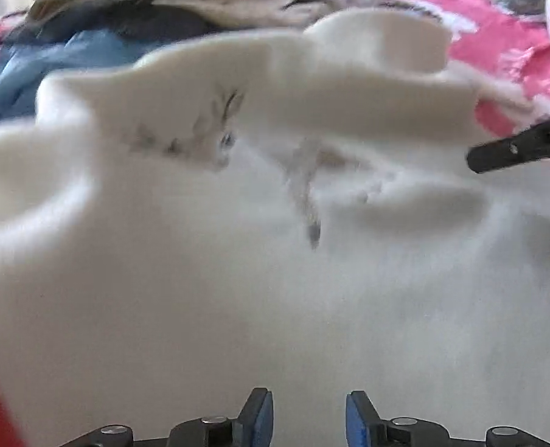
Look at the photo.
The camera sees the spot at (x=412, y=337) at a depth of 8.6 in.
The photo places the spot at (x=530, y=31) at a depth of 31.3 in.
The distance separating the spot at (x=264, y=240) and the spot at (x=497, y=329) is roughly 5.6 in.
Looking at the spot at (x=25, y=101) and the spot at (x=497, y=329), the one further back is the spot at (x=25, y=101).
